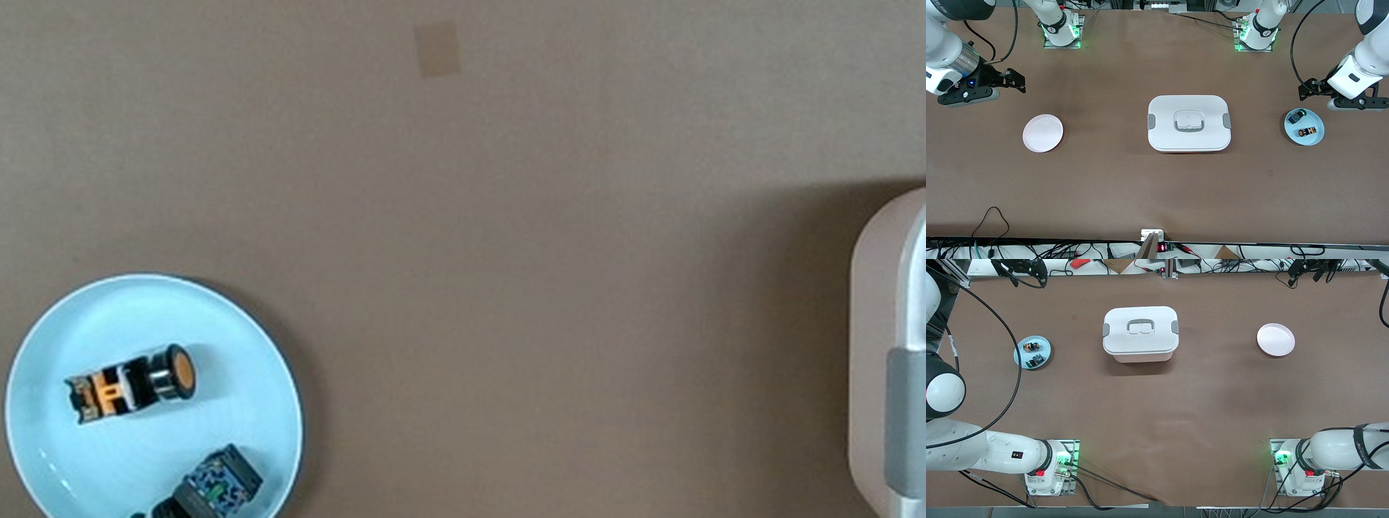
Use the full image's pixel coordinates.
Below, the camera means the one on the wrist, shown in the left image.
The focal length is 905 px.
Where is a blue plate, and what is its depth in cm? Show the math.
Position in the image: (66, 468)
Edges: (5, 423), (303, 423)
Apparent size = 303 - 5 = 298 px
True size ≈ 18.7 cm
Depth = focal length · true size / apparent size = 905 · 18.7 / 298 = 56.8 cm
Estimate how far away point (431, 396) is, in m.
0.551
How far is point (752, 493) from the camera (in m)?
0.547
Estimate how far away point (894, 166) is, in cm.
50.8
